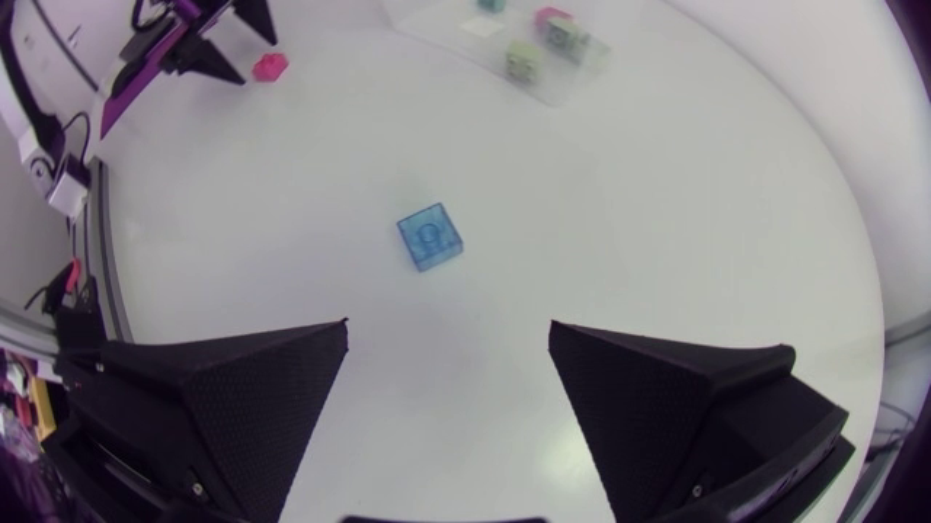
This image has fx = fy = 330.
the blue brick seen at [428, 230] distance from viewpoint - 20.5 cm.
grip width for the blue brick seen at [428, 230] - 3.2 cm.
